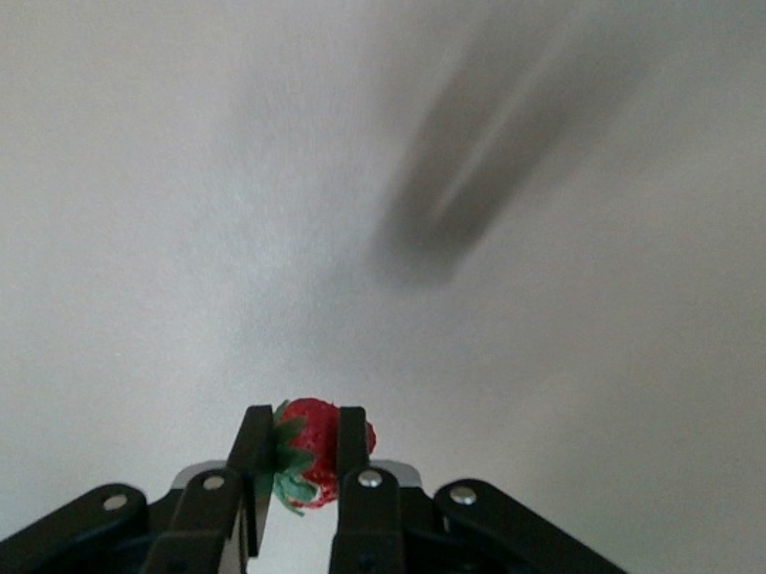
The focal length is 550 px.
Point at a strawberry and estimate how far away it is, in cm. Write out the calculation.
Pixel: (305, 421)
Edges: (306, 398), (306, 506)
Size in the image = 506 - 398 = 108 px
Real size ~ 3.2 cm
Distance = focal length * real size / size in the image = 550 * 3.2 / 108 = 16.3 cm
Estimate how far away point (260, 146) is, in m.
0.203
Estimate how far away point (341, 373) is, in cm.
25.0
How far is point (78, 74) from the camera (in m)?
0.202
